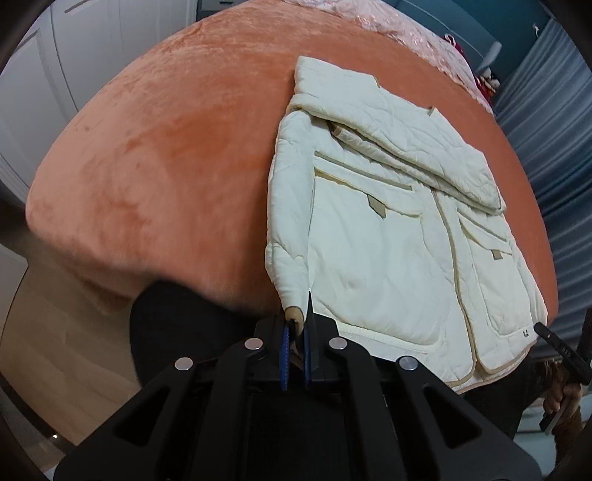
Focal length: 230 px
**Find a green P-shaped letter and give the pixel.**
I don't see any green P-shaped letter in this image.

**How far is the cream quilted jacket seen at (374, 237) to the spot at (461, 363) (meters)?**
Roughly 0.186 metres in a straight line.

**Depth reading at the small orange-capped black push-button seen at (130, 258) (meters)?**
I can't see the small orange-capped black push-button here.

